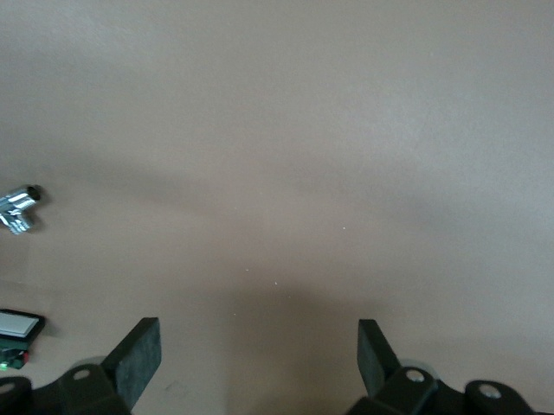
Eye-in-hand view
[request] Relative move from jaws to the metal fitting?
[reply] About 22.2 centimetres left, 6.1 centimetres up and 13.9 centimetres forward.
